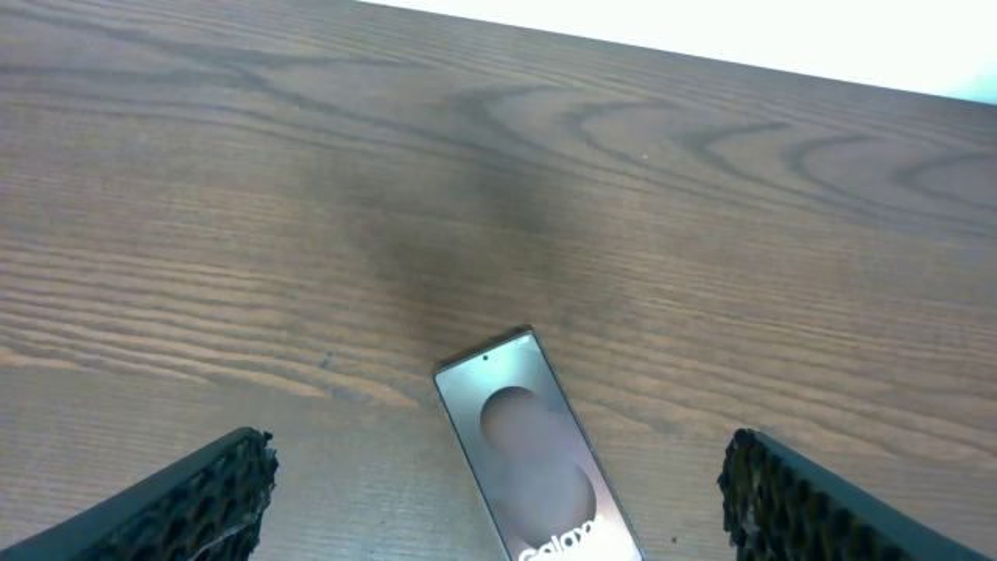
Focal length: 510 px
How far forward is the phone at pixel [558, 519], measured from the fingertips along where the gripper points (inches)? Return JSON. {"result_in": 5.8}
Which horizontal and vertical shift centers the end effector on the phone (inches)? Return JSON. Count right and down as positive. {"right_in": 1.4, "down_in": 7.9}
